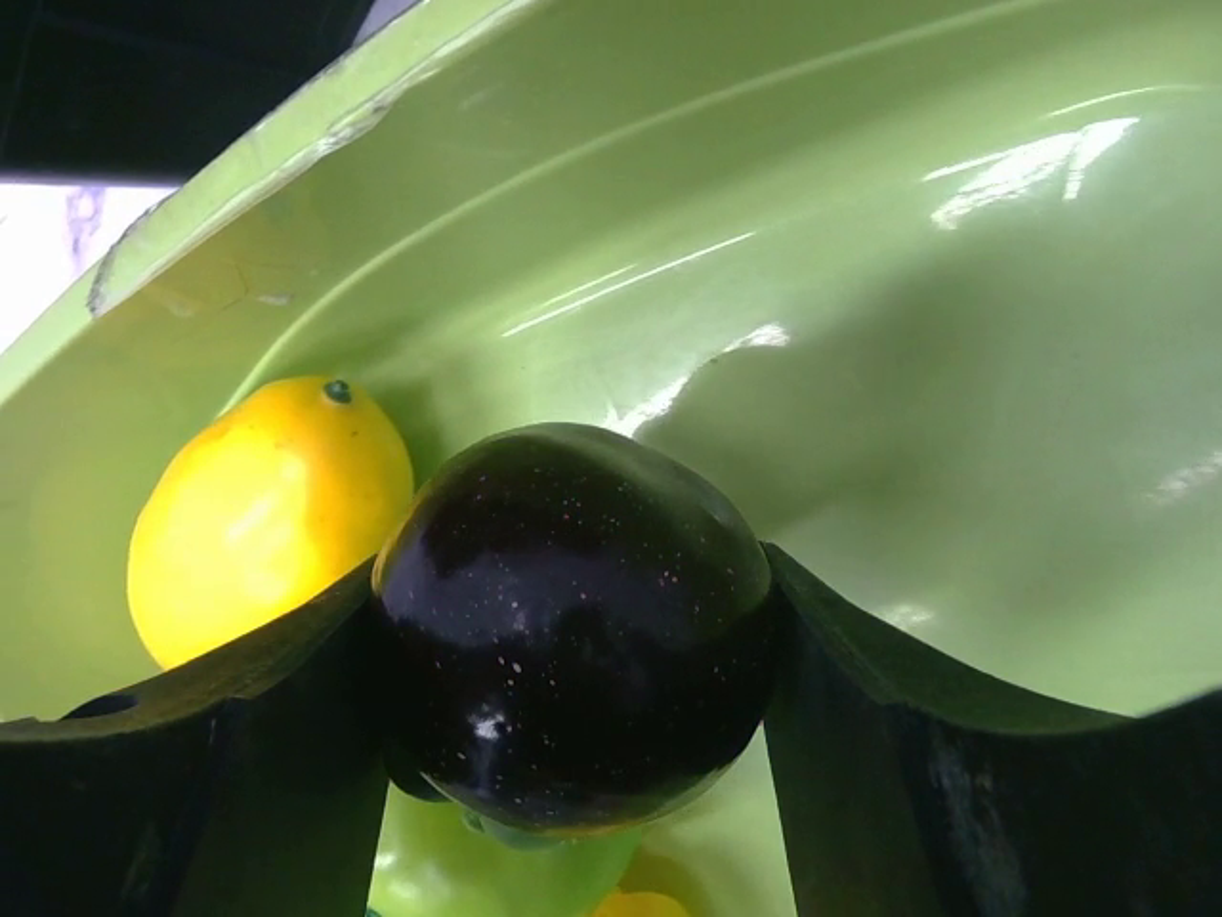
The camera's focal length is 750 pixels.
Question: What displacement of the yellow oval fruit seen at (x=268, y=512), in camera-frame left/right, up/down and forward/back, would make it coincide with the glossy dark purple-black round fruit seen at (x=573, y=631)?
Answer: 7.5 centimetres to the right, 1.0 centimetres down, 7.5 centimetres back

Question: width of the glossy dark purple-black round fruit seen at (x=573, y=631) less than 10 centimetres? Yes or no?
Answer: yes

